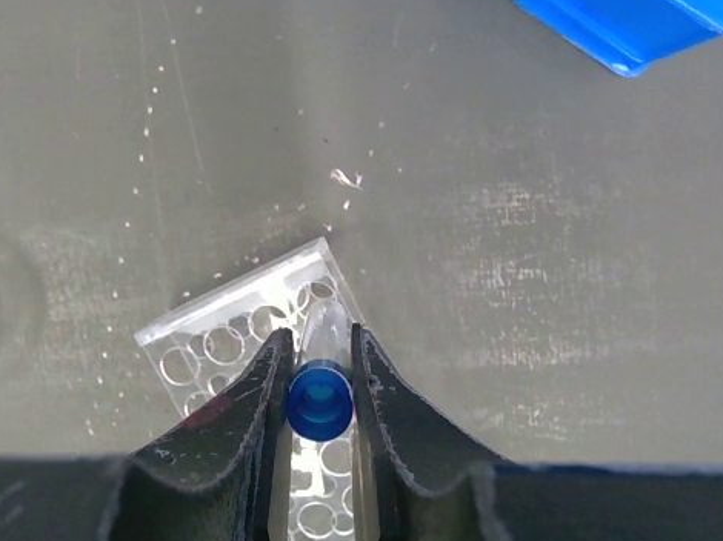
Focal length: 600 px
<question>What's the range from the camera to the point at <122, 120>?
a) 15.8 cm
b) 10.4 cm
c) 24.1 cm
d) 36.7 cm</question>
<answer>c</answer>
<question>What is the distance between the camera and the point at <126, 483>?
a) 7.2 cm
b) 1.6 cm
c) 3.3 cm</question>
<answer>c</answer>
<question>In three-dimensional space, how far apart are the point at <331, 255> and the point at <126, 483>?
a) 13.6 cm
b) 21.3 cm</question>
<answer>b</answer>
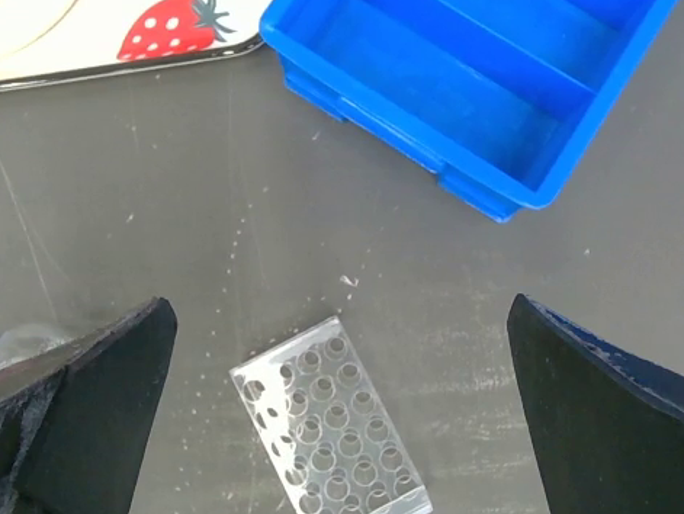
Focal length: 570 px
<question>What's the range from the camera to the point at <542, 173>?
a) 16.9 cm
b) 33.4 cm</question>
<answer>b</answer>
<question>What is the distance between the camera and the point at <177, 273>?
a) 40.2 cm
b) 25.5 cm</question>
<answer>a</answer>
<question>In three-dimensional space, how far apart are the point at <363, 35> and the point at <542, 173>?
a) 16.9 cm
b) 26.3 cm
c) 63.4 cm
d) 40.8 cm</question>
<answer>a</answer>
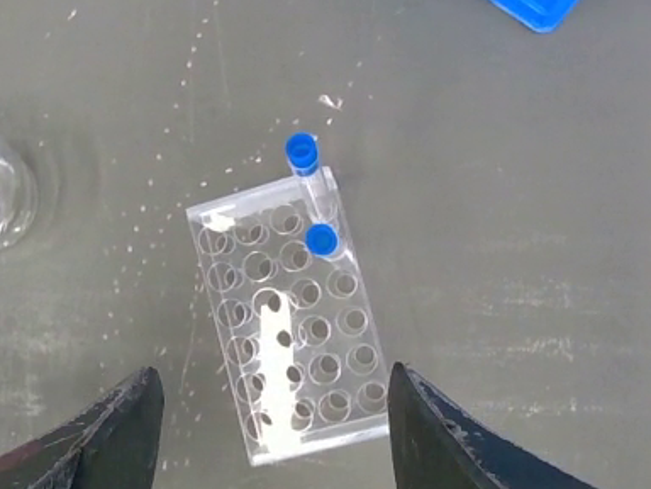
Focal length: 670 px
<question>What's the range from the camera to the point at <300, 281>?
a) 21.4 cm
b) 35.7 cm
c) 12.8 cm</question>
<answer>b</answer>
<question>What is the distance between the camera and the point at <122, 0>?
a) 38.5 cm
b) 67.7 cm</question>
<answer>a</answer>
<question>In three-dimensional space, how far apart are the point at <122, 0> and the point at <567, 440>?
a) 18.4 cm
b) 34.2 cm</question>
<answer>b</answer>
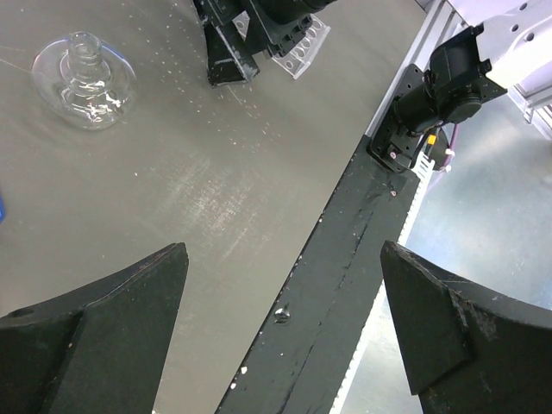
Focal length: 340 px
<question>What's the range from the camera to the point at <472, 341>?
a) 74.0 cm
b) 34.7 cm
c) 16.2 cm
d) 7.6 cm</question>
<answer>d</answer>
<question>What is the distance between the camera and the point at <201, 122>?
a) 68.7 cm
b) 36.8 cm
c) 19.8 cm</question>
<answer>b</answer>
<question>In three-dimensional space, how far apart are the point at <392, 373> and the point at <84, 15>?
a) 52.7 cm
b) 28.1 cm</question>
<answer>a</answer>
